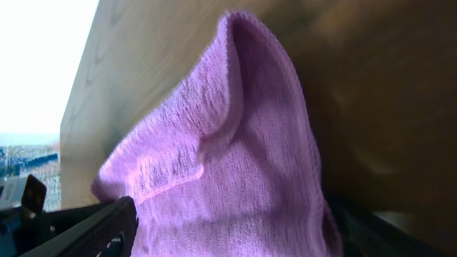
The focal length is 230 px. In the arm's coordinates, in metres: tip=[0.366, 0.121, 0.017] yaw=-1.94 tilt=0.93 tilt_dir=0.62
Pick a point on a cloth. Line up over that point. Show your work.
Cloth: at (215, 163)
Where the gripper would land: (263, 201)
Offset right in the picture ≈ -0.035 m
Offset up in the picture ≈ 0.015 m
Picture right, in the arm's axes = (cos(yaw), sin(yaw)) = (cos(-1.94), sin(-1.94)) = (-0.361, -0.933)
Picture up, in the arm's axes = (-sin(yaw), cos(yaw)) = (0.933, -0.361)
Move = offset right × picture right + offset up × picture up = -0.035 × (-0.361, -0.933) + 0.015 × (0.933, -0.361) = (0.027, 0.027) m
New position = tip + move = (0.366, 0.121) + (0.027, 0.027) = (0.393, 0.148) m
Distance to move = √(0.027² + 0.027²) = 0.038 m
Already lined up (within 0.02 m)? 0.038 ≥ 0.02, so no
